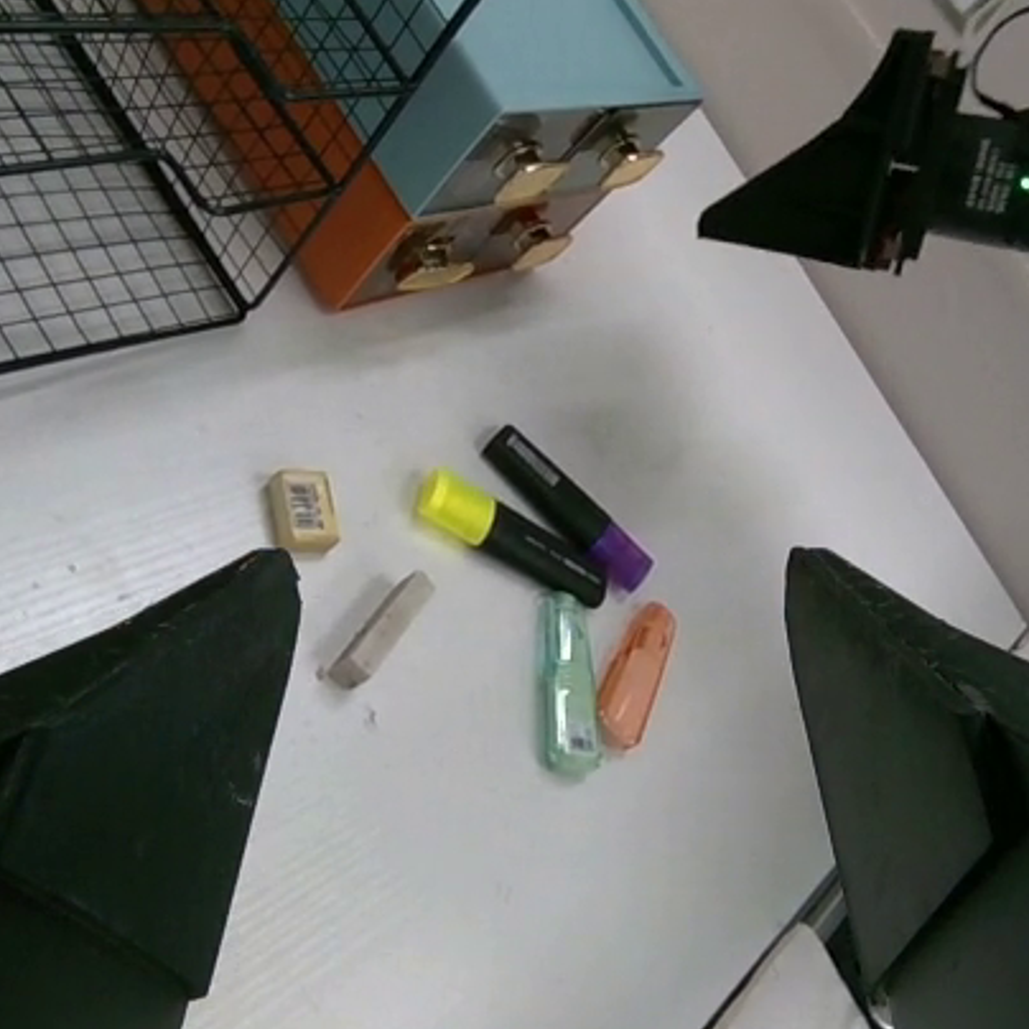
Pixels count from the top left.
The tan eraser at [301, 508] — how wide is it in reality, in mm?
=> Looks like 26 millimetres.
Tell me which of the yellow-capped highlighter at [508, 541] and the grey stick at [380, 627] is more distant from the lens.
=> It's the yellow-capped highlighter.
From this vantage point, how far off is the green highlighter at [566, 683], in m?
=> The camera is 0.447 metres from the green highlighter at [566, 683].
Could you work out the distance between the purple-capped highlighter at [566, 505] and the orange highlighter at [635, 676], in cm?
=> roughly 9.0 centimetres
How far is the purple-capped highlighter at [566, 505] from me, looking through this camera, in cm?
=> Around 50.0 centimetres.
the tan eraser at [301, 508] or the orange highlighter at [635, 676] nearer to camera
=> It's the tan eraser.
